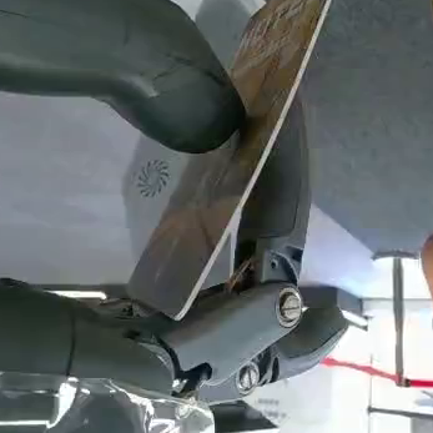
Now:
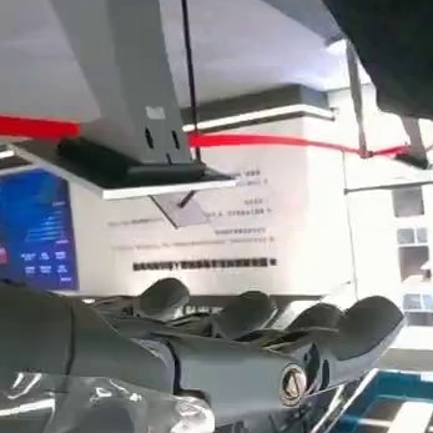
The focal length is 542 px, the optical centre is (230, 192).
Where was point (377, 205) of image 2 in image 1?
[396, 428]
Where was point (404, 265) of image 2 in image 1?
out of view
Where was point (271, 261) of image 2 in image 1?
out of view
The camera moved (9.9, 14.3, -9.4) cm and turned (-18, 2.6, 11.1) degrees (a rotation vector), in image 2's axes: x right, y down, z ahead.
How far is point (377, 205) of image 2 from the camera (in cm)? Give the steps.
In image 1: (396, 428)
Lens distortion: small
Without the rotation = (396, 428) rotated by (18, -2.6, -11.1) degrees = (382, 214)
Parallax in y = 214 - 205 = 9 px, too small to triangulate
Depth ~ 584.6 cm
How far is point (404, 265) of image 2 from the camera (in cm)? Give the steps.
In image 1: out of view, so can't triangulate
Depth ~ 576.2 cm
